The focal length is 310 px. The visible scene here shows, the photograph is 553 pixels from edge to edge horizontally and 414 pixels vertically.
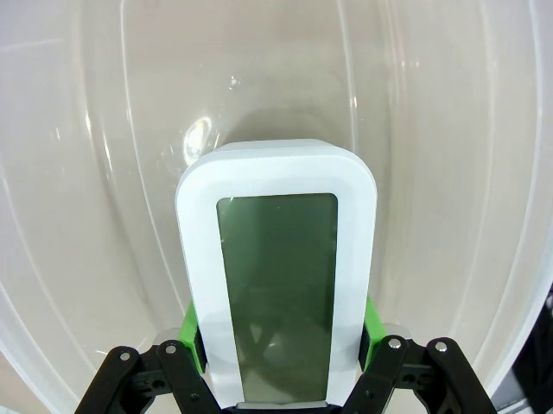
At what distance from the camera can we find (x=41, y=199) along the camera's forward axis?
0.168 meters

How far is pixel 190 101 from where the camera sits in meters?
0.147

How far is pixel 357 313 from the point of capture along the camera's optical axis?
106mm

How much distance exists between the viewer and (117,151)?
0.509 ft

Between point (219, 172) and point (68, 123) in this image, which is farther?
point (68, 123)

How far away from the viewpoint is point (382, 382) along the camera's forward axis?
0.079 m

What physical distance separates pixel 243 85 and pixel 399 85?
7.9 centimetres

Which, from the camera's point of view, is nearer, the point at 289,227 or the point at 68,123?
the point at 289,227

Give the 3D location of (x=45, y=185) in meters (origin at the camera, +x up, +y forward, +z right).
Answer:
(0.018, 0.165, -0.151)

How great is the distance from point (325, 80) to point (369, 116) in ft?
0.095

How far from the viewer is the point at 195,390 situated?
0.267 feet

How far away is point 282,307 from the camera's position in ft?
0.347

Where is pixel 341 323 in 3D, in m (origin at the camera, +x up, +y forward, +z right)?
(-0.040, 0.107, 0.023)

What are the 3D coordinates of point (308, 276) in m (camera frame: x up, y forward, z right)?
(-0.021, 0.102, 0.010)

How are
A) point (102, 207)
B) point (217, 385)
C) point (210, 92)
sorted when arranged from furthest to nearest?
1. point (102, 207)
2. point (210, 92)
3. point (217, 385)

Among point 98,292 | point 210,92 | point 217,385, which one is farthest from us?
point 98,292

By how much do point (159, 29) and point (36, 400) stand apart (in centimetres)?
47.7

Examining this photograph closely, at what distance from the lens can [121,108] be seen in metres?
0.146

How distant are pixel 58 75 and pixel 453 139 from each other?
228mm

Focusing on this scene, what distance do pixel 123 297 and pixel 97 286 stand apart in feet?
0.072

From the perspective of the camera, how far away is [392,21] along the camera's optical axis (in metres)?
0.129

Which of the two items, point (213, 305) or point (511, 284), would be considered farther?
point (511, 284)

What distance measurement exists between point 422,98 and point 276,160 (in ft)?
0.334
